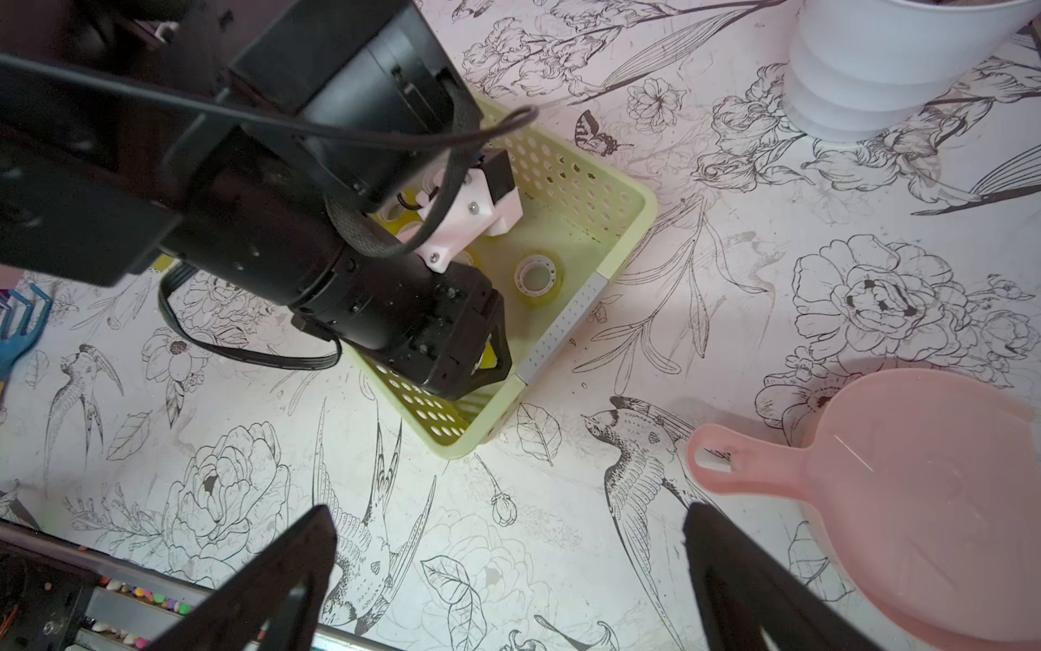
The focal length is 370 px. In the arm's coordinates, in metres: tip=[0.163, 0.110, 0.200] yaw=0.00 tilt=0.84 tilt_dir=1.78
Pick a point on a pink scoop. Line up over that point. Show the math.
Pink scoop: at (916, 473)
Where the gripper would land: (573, 489)
Offset right in the image: about 0.212 m
Offset up in the image: about 0.012 m
Image right, in the arm's axes = (cos(yaw), sin(yaw)) = (cos(0.00), sin(0.00)) = (1.000, 0.000)
Image up, in the arm's axes = (-sin(yaw), cos(yaw)) = (0.000, 1.000)
Move = offset right * image right + offset up * image up = 0.212 * (1.000, 0.000) + 0.012 * (0.000, 1.000) = (0.212, 0.012) m
Goal = tip + move = (0.163, 0.110) + (0.212, 0.012) = (0.375, 0.122) m
Distance to move = sqrt(0.212^2 + 0.012^2) = 0.212 m
Lined up before the move (within 0.02 m)? 0.212 >= 0.02, so no
